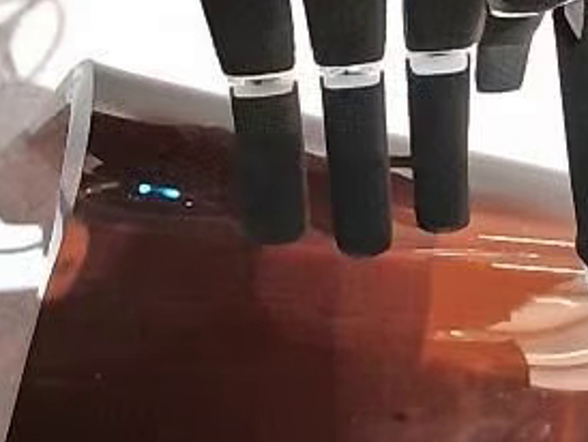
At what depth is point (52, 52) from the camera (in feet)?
1.507

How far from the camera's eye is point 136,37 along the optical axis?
477 mm

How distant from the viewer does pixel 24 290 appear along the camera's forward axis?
1.480ft

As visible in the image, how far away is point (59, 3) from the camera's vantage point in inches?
18.15

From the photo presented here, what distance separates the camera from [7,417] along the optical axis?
0.447 m
